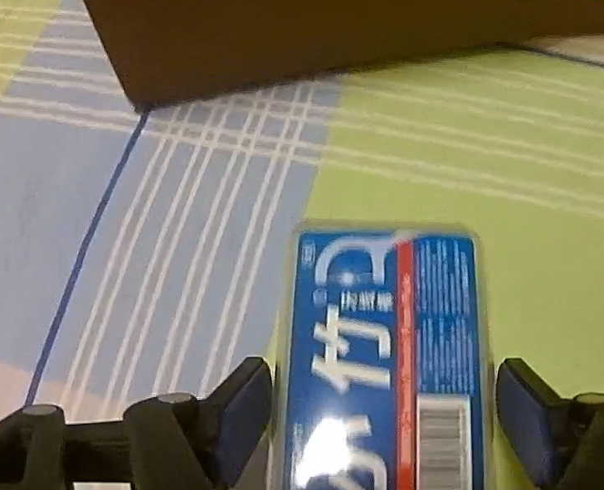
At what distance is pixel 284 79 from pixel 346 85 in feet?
0.079

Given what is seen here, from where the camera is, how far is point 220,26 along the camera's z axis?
0.200 metres

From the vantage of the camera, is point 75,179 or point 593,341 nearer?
point 593,341

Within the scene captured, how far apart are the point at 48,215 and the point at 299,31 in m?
0.113

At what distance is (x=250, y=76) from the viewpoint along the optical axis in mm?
226

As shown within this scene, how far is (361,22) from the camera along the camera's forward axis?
0.210m

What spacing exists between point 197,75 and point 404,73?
0.261 feet

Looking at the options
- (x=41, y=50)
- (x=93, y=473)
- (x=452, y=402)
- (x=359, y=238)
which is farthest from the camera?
(x=41, y=50)

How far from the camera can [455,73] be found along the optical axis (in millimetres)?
231

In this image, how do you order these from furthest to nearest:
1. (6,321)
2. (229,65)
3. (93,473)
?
(229,65)
(6,321)
(93,473)

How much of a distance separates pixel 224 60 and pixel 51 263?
95mm

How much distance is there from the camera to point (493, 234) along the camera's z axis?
0.655 ft

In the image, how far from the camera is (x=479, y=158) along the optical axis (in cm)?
21.3

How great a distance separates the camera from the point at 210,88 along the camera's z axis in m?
0.228

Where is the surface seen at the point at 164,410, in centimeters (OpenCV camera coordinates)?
(-2.4, 2.8, 10.1)

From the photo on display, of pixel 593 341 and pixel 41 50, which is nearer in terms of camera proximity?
pixel 593 341

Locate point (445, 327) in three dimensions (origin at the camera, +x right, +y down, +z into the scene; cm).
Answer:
(3.5, 2.1, 14.8)

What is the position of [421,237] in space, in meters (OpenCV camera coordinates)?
(0.031, -0.002, 0.160)

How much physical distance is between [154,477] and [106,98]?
19.2cm

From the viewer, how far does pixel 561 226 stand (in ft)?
0.652

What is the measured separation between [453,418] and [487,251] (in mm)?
76

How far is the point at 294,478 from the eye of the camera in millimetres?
136

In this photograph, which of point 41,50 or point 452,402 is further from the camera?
point 41,50
